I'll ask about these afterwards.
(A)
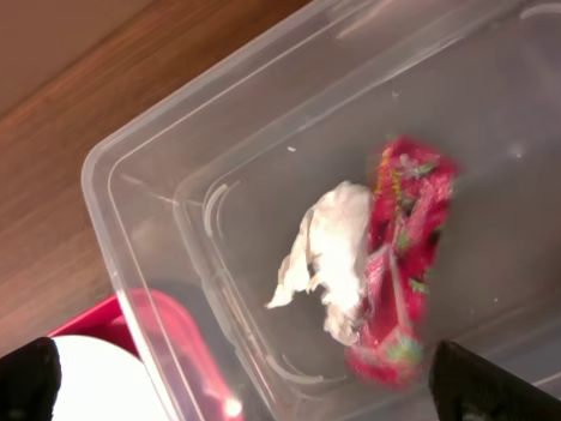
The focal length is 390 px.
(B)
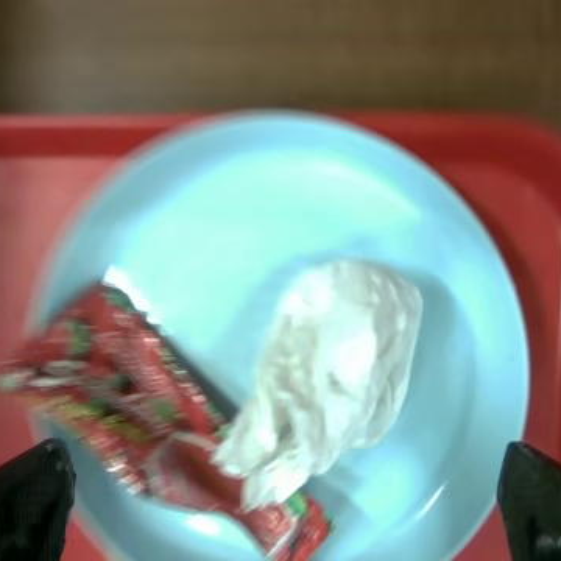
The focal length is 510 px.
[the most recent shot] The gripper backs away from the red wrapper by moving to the right.
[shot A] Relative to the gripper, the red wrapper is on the right.
